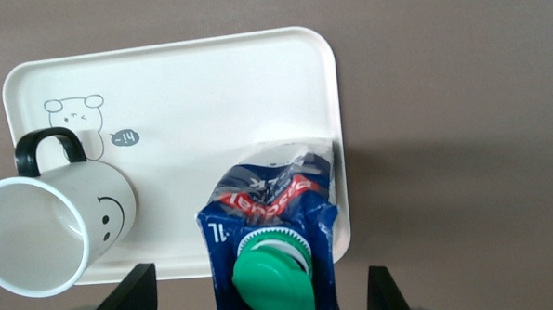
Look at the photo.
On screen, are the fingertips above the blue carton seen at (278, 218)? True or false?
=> False
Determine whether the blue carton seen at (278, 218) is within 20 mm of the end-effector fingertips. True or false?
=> False
